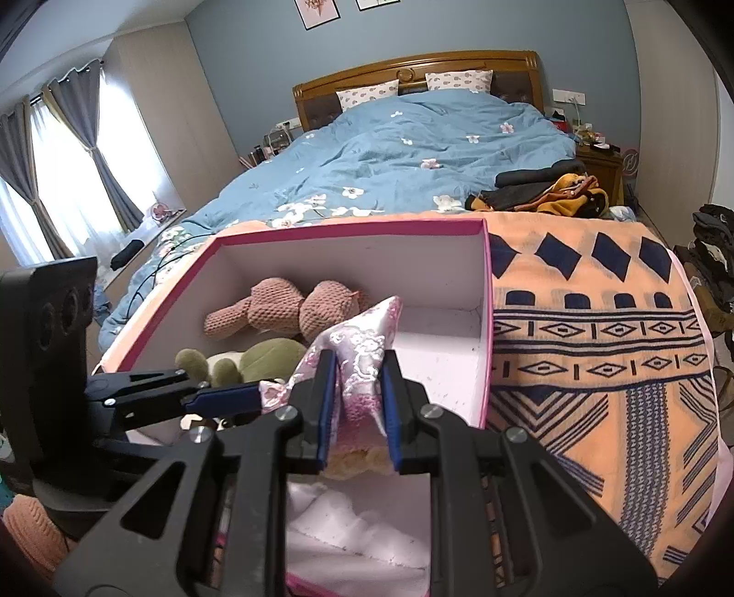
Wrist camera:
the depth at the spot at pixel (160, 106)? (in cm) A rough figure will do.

The distance between the lens and the spot at pixel (160, 106) is 158 centimetres.

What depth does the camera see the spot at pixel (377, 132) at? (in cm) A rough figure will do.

The distance between the lens and the spot at pixel (377, 132) is 109 centimetres.

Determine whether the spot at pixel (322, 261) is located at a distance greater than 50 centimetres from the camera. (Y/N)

N.

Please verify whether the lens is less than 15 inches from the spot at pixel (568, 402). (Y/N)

Y.

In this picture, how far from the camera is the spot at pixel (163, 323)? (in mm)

The depth of the spot at pixel (163, 323) is 244 millimetres.

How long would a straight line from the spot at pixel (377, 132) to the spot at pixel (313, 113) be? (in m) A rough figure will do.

The distance from the spot at pixel (377, 132) to the spot at pixel (313, 113) is 1.08 metres.

